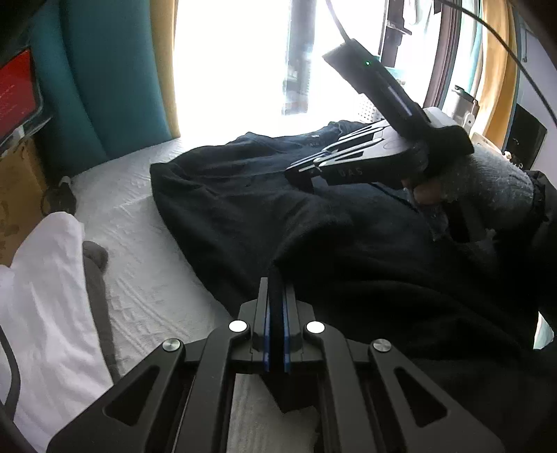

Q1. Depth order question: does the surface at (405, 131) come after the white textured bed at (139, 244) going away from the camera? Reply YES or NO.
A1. NO

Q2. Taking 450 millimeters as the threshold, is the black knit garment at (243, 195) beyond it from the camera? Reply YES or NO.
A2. NO

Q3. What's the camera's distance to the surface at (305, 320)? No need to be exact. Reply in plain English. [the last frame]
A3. The depth of the surface at (305, 320) is 85 millimeters.

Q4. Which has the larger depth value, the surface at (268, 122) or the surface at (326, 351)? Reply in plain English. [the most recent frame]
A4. Of the surface at (268, 122) and the surface at (326, 351), the one with the larger depth is the surface at (268, 122).

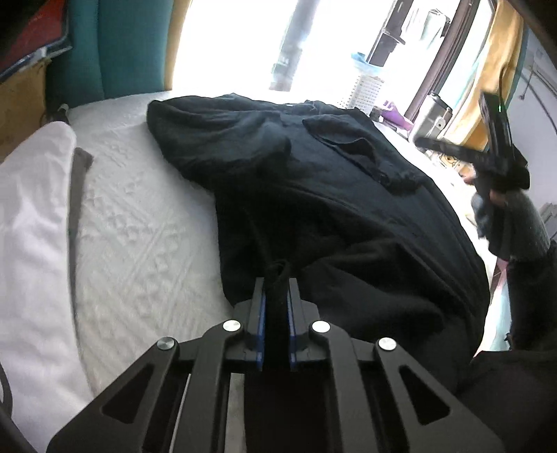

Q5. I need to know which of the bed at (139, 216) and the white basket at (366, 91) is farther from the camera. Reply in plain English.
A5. Ranking the bed at (139, 216) and the white basket at (366, 91) by depth, the farther comes out as the white basket.

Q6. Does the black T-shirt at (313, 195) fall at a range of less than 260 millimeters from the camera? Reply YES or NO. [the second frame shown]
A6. YES

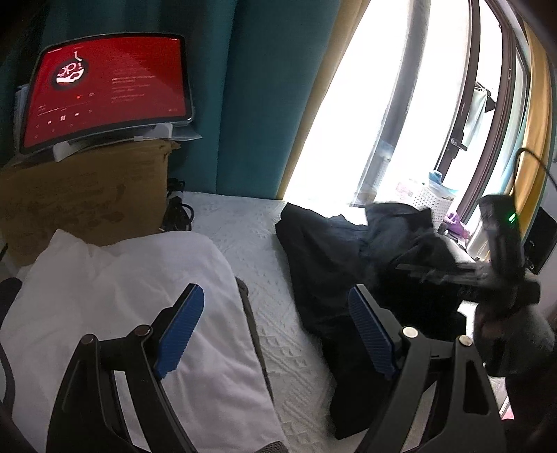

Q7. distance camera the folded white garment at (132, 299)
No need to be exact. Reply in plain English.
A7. Measured from the camera, the folded white garment at (132, 299) is 163 millimeters away.

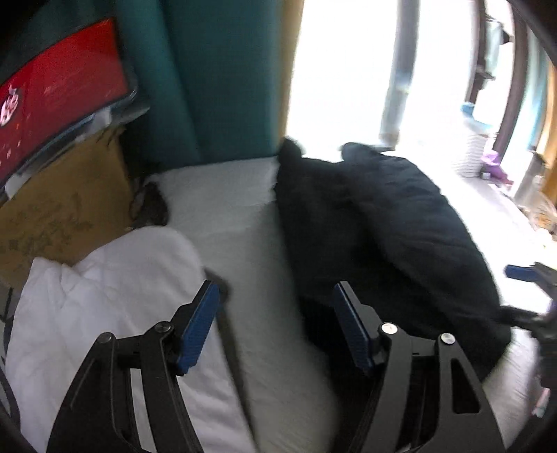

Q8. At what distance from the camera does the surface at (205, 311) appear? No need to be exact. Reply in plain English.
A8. The camera sees the surface at (205, 311) at a depth of 93 millimeters.

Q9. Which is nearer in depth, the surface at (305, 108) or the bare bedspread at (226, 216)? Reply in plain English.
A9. Between the surface at (305, 108) and the bare bedspread at (226, 216), the lens is nearest to the bare bedspread at (226, 216).

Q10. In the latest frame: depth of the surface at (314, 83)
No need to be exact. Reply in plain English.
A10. The estimated depth of the surface at (314, 83) from the camera is 388 millimeters.

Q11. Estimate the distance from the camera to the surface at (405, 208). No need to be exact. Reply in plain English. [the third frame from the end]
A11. The depth at the surface at (405, 208) is 243 millimeters.

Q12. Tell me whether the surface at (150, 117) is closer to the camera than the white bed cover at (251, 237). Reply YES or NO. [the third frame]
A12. YES

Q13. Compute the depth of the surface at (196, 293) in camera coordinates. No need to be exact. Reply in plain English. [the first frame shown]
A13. The distance from the camera to the surface at (196, 293) is 154 millimeters.

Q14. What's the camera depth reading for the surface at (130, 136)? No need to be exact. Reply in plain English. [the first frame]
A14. The depth of the surface at (130, 136) is 290 millimeters.

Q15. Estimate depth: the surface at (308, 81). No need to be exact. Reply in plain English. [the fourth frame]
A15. The distance from the camera to the surface at (308, 81) is 379 millimeters.

